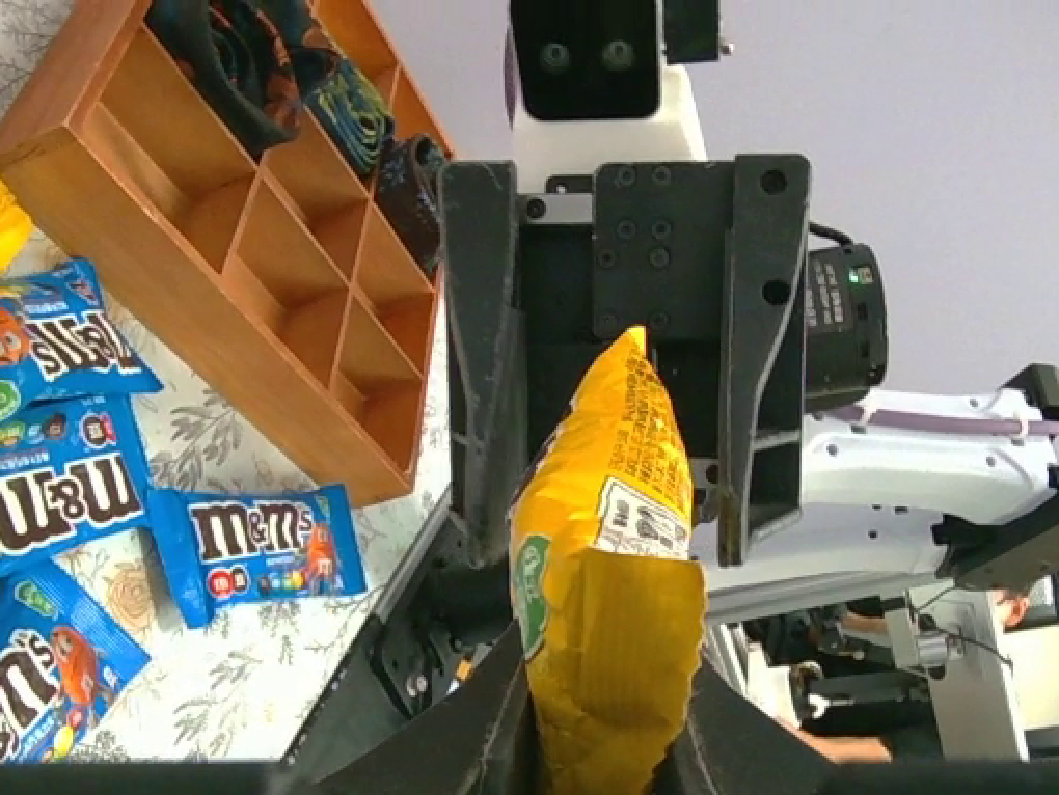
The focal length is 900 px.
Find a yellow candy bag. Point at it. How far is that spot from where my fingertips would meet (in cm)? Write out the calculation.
Where the fingertips would meet: at (601, 620), depth ≈ 14.9 cm
Yellow candy bag: at (607, 580), depth ≈ 9.8 cm
Forward = object depth - fingertip depth = 9.8 - 14.9 = -5.1 cm
Right of the fingertips ≈ 0.1 cm
Down from the fingertips ≈ -1.1 cm
Total distance = √(forward² + right² + down²) = √((-5.1)² + 0.1² + (-1.1)²) = 5.2 cm
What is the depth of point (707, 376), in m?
0.27
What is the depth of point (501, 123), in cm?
75.7
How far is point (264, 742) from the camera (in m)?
0.44
